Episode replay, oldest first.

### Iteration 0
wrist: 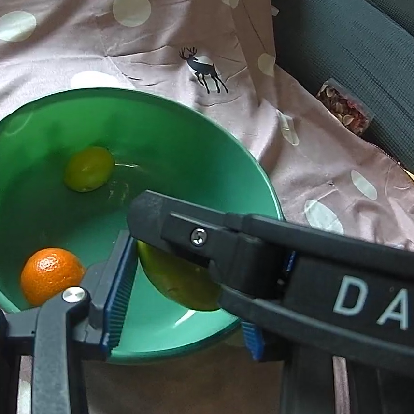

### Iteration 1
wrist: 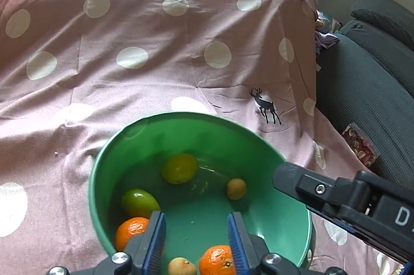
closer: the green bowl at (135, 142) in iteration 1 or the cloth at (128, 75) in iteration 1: the green bowl
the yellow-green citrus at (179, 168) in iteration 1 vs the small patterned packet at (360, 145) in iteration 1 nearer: the yellow-green citrus
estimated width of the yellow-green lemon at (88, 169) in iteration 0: 4.7 centimeters
